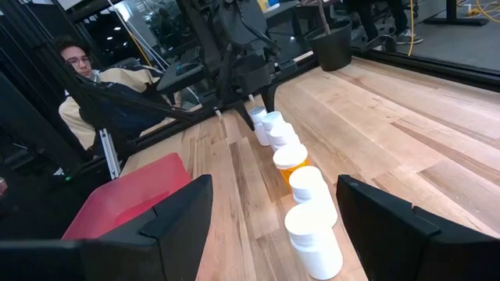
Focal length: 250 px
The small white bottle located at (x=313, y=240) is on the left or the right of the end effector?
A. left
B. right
B.
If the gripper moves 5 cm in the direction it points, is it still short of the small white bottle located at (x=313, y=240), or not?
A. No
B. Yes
B.
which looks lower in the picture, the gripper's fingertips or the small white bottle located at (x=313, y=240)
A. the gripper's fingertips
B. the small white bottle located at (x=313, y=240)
B.
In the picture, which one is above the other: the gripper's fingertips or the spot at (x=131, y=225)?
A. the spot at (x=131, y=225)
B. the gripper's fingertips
B.
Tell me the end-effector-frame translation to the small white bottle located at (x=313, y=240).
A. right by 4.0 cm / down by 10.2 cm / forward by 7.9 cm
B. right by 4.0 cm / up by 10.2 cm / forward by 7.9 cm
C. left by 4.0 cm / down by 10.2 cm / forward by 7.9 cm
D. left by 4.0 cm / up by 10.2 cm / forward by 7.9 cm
A.
